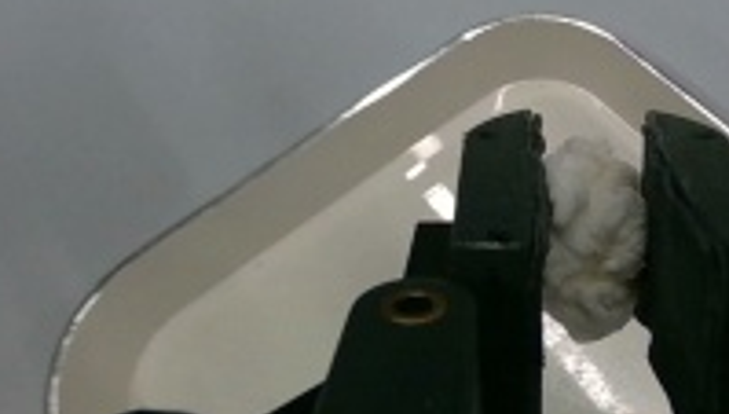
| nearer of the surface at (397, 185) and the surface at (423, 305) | The surface at (423, 305). |
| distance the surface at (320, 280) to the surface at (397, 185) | 3 cm. |
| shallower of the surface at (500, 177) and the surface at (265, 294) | The surface at (500, 177). |
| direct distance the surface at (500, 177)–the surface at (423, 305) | 2 cm. |
